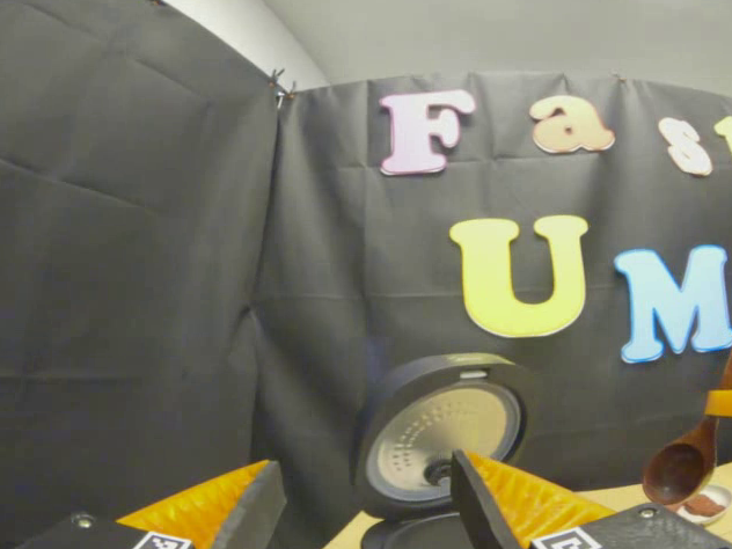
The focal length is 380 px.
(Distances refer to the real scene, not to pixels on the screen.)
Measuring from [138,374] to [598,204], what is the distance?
123.0 cm

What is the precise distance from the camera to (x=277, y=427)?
91.4 cm

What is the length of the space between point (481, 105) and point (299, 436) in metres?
1.262

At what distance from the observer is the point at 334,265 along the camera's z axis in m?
1.011

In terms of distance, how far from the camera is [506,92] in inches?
41.29

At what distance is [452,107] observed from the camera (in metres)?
1.076

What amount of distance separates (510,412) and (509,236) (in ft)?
1.947

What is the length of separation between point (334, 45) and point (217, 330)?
2778mm

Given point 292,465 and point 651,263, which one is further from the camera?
point 292,465

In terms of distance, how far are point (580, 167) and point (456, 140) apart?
1.267ft

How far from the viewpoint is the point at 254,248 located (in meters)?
1.077

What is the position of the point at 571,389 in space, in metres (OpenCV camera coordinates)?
(0.497, 0.317, 0.755)

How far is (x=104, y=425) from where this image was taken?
0.547 metres

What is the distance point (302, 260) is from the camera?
1029mm

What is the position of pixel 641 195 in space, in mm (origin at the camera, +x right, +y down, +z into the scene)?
(785, -257, 819)

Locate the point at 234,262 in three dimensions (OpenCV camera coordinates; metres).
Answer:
(-0.369, -0.039, 0.991)

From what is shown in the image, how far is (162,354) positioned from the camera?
72.3 cm

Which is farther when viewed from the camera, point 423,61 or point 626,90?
point 423,61

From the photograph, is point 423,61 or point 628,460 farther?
point 423,61

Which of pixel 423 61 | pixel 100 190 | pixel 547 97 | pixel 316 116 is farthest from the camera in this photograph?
pixel 423 61

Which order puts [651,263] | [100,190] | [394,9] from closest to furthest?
[100,190], [651,263], [394,9]

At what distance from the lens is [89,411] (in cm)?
52.7

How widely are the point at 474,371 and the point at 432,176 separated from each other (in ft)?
2.534
